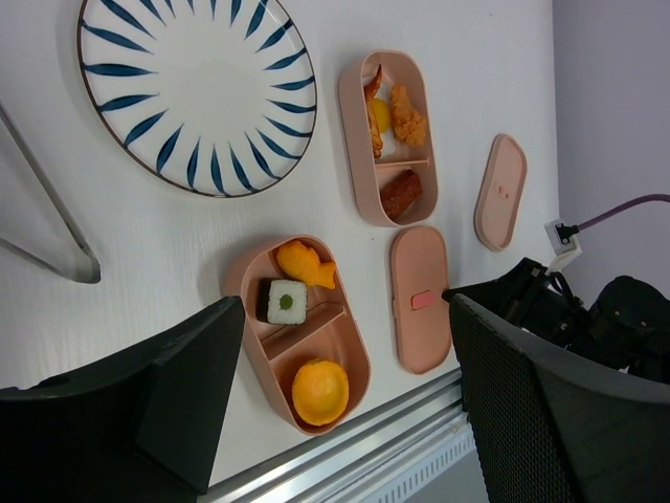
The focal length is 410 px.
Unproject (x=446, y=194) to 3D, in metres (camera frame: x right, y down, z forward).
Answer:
(0.147, -0.080, 0.568)

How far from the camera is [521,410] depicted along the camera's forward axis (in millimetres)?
88

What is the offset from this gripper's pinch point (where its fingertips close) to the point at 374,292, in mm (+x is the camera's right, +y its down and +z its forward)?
(39, 29, 335)

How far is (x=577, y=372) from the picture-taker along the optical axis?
0.268ft

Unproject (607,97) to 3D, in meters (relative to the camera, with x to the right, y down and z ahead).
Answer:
(0.491, -0.283, 0.742)

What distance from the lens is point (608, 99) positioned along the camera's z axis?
0.74 m

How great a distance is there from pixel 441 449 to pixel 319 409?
266 millimetres

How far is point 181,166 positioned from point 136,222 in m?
0.06

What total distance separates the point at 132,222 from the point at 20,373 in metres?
0.13

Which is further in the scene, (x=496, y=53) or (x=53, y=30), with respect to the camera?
(x=496, y=53)

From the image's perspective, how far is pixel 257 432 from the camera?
389 millimetres

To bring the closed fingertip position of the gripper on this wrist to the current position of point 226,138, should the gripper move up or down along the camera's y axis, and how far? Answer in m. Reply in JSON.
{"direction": "up", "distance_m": 0.119}

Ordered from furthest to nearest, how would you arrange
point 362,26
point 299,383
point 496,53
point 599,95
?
point 599,95 > point 496,53 > point 362,26 > point 299,383

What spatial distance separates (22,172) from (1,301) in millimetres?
87

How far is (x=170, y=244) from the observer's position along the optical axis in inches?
13.20

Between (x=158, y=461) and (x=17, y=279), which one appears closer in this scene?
(x=158, y=461)

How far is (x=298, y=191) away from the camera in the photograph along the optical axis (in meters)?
0.41

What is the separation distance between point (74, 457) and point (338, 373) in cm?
36.3

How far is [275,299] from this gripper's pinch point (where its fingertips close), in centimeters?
23.0

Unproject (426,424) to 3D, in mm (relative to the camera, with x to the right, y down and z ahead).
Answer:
(116, 233, 550)

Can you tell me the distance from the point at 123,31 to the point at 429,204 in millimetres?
348

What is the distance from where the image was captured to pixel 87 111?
0.30 m

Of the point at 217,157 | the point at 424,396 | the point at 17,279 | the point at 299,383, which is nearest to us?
the point at 17,279

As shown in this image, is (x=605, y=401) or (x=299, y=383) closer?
(x=605, y=401)

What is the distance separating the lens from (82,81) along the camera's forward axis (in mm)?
294

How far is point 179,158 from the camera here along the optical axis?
0.33m

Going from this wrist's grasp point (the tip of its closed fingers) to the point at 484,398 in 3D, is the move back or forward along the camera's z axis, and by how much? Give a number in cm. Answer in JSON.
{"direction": "back", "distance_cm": 3.7}
